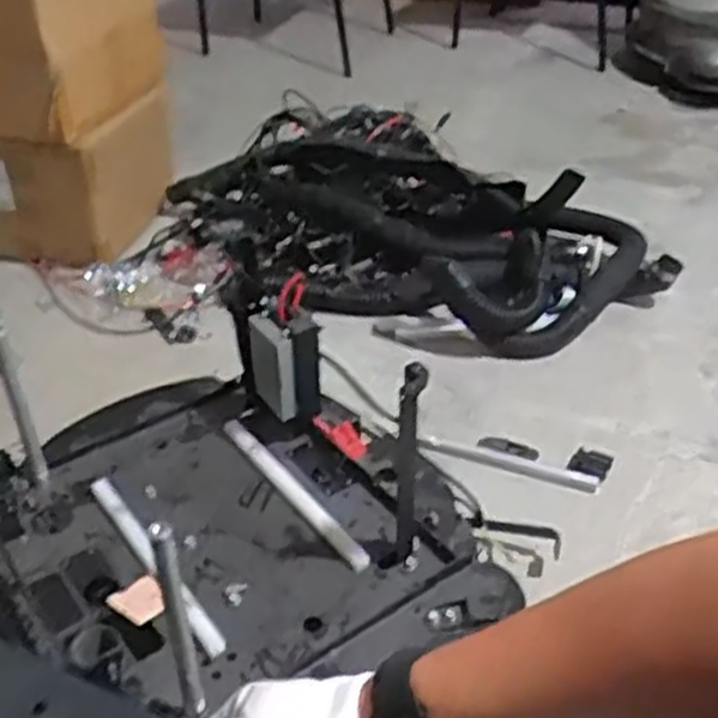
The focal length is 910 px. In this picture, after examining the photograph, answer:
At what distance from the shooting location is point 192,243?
168.2 centimetres

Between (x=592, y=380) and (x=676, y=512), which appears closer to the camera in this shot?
(x=676, y=512)

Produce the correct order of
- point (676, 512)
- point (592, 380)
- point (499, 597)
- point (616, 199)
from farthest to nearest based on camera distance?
point (616, 199) > point (592, 380) > point (676, 512) > point (499, 597)

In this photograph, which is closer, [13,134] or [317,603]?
[317,603]

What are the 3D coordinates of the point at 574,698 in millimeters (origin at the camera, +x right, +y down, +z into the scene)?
(98, 153, 410)

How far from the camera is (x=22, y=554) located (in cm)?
105.6

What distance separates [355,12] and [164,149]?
0.880 m

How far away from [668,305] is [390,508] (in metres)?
0.762

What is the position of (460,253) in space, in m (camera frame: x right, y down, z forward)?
(0.185, -0.191, 1.654)

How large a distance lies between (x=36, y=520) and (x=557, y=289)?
0.910 metres

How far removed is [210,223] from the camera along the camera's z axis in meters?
1.680

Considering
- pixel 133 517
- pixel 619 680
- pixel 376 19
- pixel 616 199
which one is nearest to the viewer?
pixel 619 680

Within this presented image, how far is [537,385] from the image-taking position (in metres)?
1.406

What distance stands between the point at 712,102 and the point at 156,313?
1594 mm

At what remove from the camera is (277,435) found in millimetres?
1189

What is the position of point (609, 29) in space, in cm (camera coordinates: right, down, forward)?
(74.2, -97.6, 268.7)

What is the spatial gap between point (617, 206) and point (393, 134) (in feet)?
1.805

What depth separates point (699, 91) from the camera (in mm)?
2331

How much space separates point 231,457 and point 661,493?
58.5 cm

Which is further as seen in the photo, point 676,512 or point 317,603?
point 676,512

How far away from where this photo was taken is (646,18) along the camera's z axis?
2.476 m

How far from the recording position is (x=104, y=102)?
1575 mm

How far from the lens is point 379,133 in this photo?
1743mm
